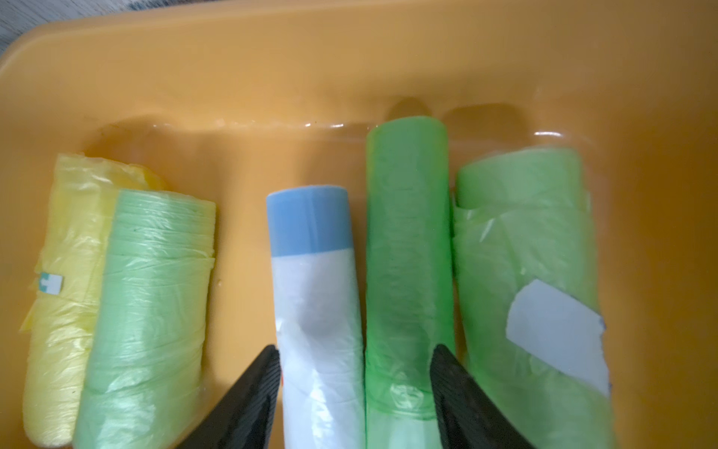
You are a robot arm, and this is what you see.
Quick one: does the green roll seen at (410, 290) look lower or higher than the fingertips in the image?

higher

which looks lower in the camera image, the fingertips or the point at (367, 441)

the point at (367, 441)

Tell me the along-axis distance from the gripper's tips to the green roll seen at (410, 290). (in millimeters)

23

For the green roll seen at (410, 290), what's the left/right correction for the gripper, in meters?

0.023 right

